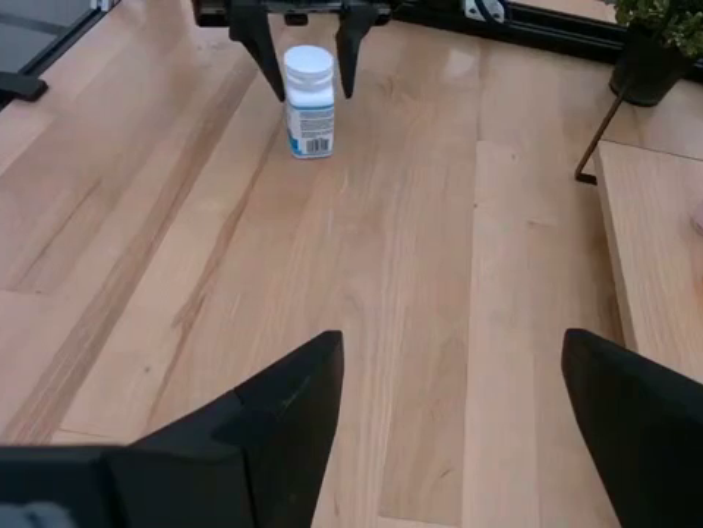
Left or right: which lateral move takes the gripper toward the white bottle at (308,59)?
left
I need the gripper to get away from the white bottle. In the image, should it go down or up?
down
